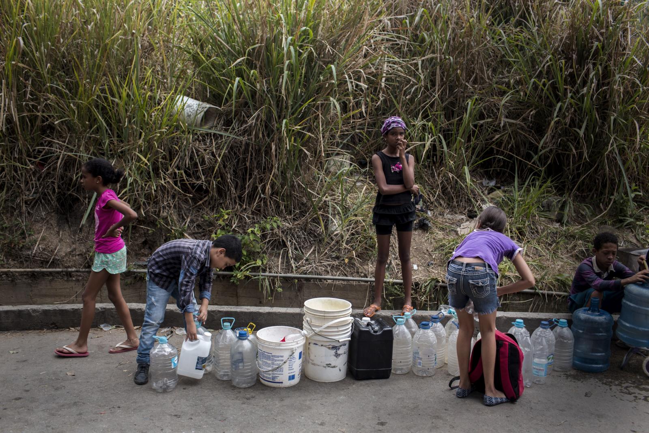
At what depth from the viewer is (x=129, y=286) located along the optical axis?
5.66 meters

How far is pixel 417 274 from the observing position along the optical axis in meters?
5.86

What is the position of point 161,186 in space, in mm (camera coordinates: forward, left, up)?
(6117, 1937, 356)

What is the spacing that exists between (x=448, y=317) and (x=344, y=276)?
1.19 m

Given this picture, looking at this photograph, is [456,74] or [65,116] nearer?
[65,116]

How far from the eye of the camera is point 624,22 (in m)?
6.84

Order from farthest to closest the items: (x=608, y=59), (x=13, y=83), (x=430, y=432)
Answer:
(x=608, y=59) → (x=13, y=83) → (x=430, y=432)

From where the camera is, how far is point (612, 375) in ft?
15.3

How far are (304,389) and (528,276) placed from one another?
200 centimetres

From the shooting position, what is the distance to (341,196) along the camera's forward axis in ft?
20.8

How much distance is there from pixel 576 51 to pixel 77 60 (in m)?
6.33

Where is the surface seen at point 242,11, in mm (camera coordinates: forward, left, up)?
(6297, 1003, 2506)

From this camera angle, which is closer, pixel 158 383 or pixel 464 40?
pixel 158 383

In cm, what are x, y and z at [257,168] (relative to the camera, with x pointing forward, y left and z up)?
(626, 81, 58)

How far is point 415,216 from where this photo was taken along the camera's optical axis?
6324 millimetres

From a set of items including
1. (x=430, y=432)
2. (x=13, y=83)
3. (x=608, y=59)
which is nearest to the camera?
(x=430, y=432)

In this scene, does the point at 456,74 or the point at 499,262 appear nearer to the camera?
the point at 499,262

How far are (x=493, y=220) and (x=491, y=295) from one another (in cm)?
60

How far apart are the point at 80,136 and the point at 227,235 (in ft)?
9.39

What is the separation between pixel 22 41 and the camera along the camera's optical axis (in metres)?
5.60

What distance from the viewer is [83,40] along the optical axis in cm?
593

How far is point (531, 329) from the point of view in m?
5.37

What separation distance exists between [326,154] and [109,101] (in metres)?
2.64
